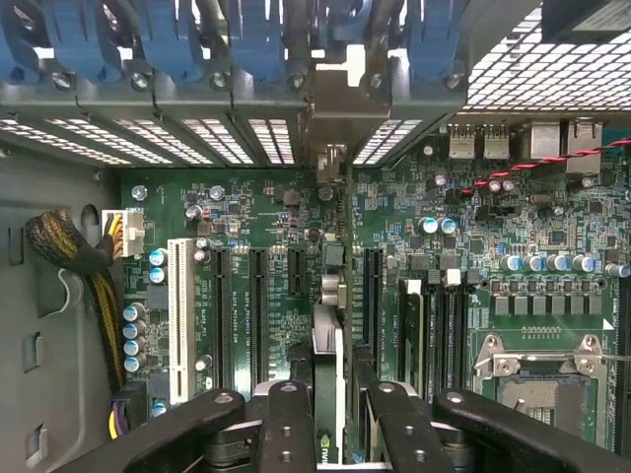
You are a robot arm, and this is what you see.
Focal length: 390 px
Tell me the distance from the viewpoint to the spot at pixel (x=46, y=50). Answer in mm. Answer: About 97 mm
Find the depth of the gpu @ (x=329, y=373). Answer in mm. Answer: About 133 mm
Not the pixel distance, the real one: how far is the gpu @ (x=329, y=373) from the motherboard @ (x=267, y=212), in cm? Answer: About 10.4 cm
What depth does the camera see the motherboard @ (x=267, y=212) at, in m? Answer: About 0.211 m
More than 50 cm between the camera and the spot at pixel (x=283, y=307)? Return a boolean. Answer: False
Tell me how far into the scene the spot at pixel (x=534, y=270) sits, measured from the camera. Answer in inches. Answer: About 8.1 in
